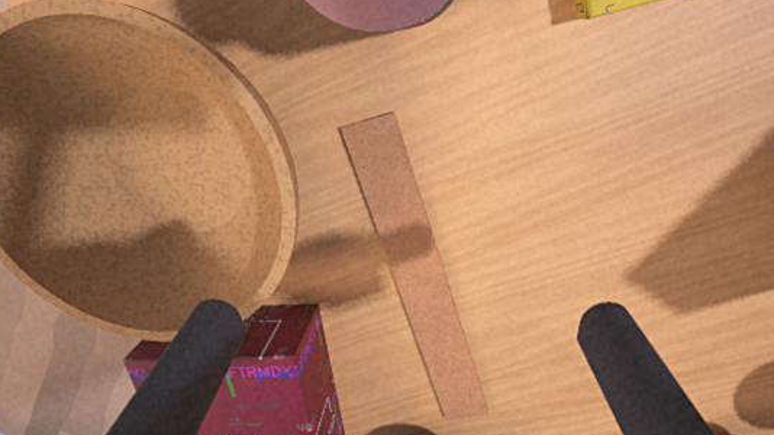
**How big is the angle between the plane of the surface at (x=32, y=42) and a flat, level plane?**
68 deg

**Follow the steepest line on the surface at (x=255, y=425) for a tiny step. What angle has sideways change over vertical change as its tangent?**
90 deg

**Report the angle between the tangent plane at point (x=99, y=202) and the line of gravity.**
51 deg

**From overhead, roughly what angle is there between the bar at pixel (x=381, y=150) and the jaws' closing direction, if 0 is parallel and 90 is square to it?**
73 deg

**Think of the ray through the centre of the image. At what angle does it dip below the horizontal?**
65 deg

